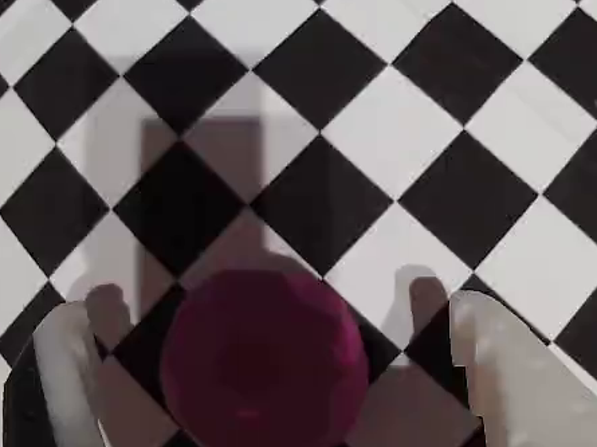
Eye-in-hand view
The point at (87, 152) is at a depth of 0.146 meters.
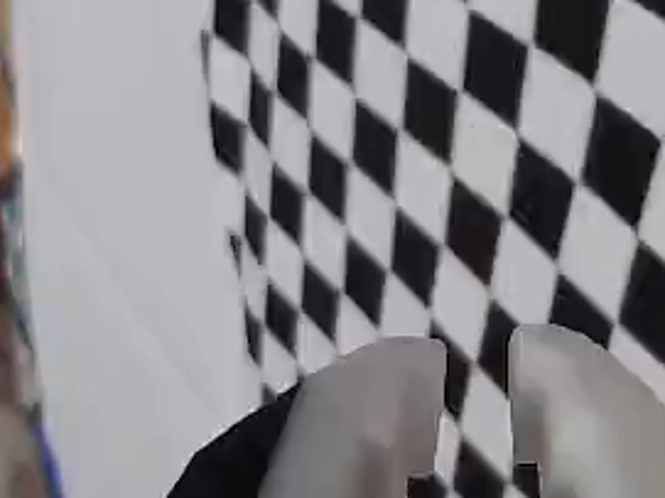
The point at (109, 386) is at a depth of 0.574 meters.
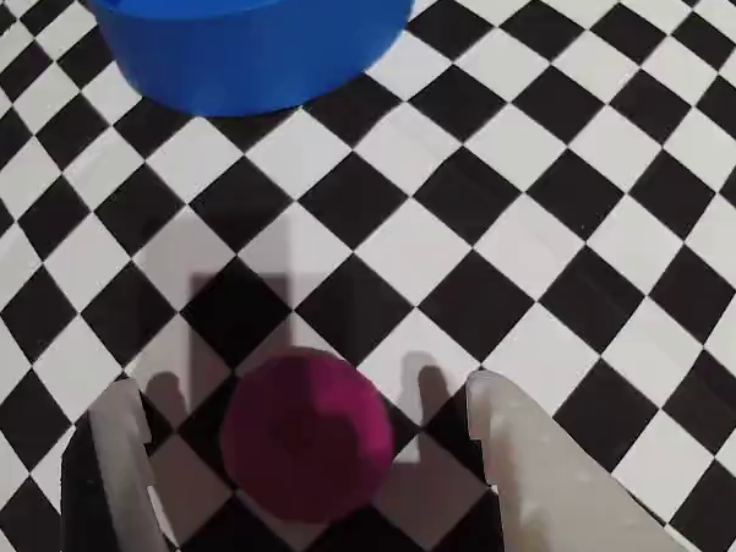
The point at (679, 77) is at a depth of 0.175 meters.
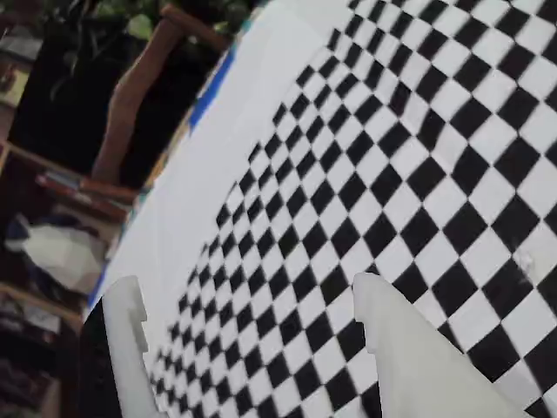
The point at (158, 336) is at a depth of 0.434 meters.
